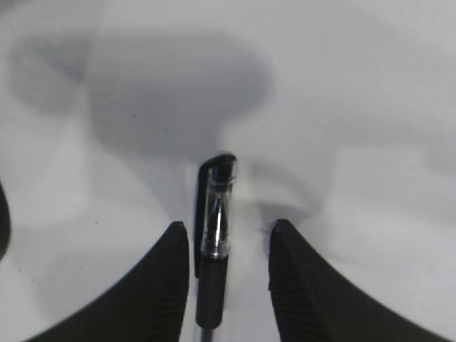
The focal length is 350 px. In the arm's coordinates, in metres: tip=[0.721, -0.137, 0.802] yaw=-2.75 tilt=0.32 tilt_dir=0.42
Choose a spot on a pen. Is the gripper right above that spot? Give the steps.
Pen: pixel (212, 243)
Going straight down, the gripper lands at: (226, 230)
Error right in the image ~ -0.004 m
Error up in the image ~ -0.004 m
Image right, in the arm's axes = (cos(yaw), sin(yaw)) = (cos(-2.75), sin(-2.75)) = (-0.924, -0.382)
Image up, in the arm's axes = (-sin(yaw), cos(yaw)) = (0.382, -0.924)
Move = error right * image right + error up * image up = -0.004 * (-0.924, -0.382) + (-0.004) * (0.382, -0.924) = (0.002, 0.005) m
Target = tip + move = (0.721, -0.137) + (0.002, 0.005) = (0.723, -0.132) m
Distance to move = sqrt(0.002**2 + 0.005**2) = 0.005 m
Lined up (within 0.02 m)? 0.005 < 0.02, so yes
